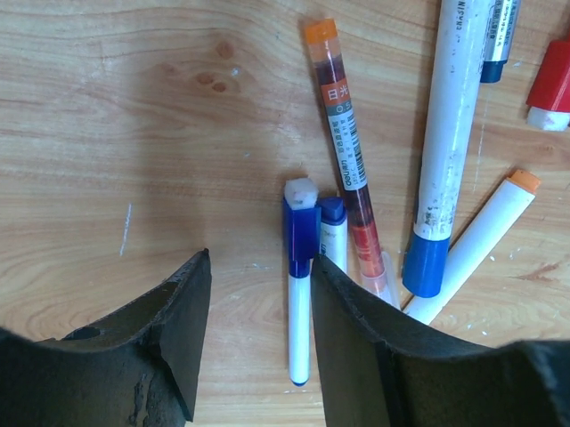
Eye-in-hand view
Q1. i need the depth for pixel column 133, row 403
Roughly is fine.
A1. About 0.06 m.

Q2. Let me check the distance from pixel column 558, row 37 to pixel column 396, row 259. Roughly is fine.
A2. About 0.10 m.

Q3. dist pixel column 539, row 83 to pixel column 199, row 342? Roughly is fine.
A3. About 0.16 m.

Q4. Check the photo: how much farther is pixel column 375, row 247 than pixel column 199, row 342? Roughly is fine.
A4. About 0.04 m.

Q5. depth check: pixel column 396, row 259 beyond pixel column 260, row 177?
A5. Yes.

